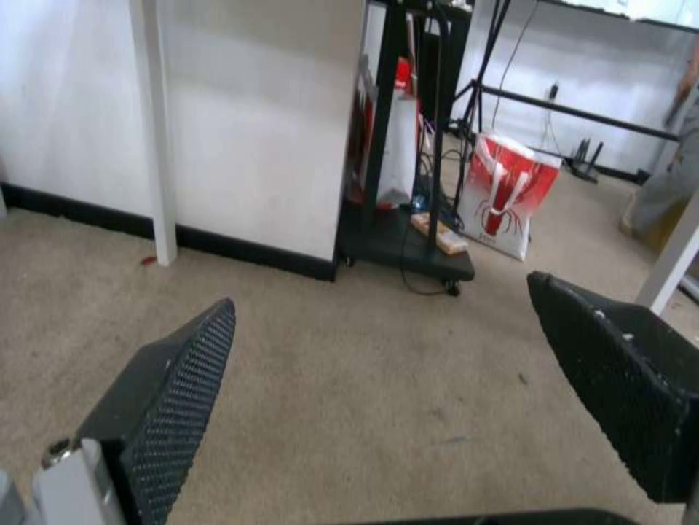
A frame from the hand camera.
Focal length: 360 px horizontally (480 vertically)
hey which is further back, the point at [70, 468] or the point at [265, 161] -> point at [265, 161]
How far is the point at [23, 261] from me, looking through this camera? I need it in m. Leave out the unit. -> 0.795
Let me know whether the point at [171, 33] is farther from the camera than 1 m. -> nope
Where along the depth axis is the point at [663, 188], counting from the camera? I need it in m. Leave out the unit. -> 1.601
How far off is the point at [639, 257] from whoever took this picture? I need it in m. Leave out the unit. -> 1.602
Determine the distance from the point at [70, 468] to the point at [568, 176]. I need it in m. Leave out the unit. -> 2.958
